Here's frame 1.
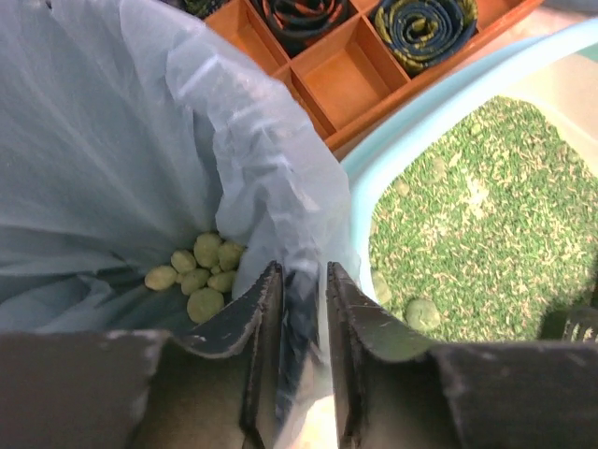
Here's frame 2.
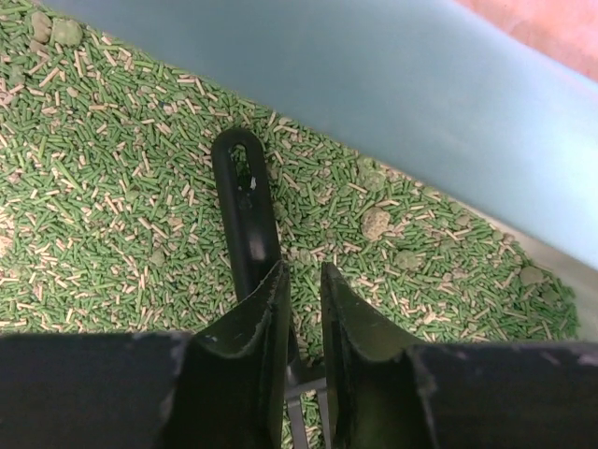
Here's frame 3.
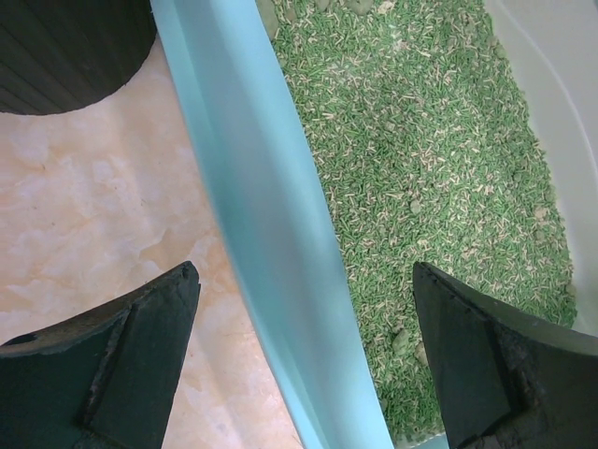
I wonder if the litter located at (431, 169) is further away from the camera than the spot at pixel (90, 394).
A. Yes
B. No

A

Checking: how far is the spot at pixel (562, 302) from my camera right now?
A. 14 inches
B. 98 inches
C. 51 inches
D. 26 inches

A

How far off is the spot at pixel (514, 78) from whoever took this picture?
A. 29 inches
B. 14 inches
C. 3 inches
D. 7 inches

B

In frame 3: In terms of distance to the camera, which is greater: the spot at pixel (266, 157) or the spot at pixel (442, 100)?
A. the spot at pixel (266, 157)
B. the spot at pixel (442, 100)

B

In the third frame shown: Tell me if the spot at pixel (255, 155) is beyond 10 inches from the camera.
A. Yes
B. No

B

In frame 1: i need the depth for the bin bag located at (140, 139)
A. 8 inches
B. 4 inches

A

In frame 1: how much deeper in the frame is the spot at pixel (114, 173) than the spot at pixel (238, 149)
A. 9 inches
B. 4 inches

B

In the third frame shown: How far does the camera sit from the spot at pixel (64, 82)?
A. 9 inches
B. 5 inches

A

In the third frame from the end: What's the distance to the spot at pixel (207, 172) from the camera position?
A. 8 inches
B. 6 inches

A

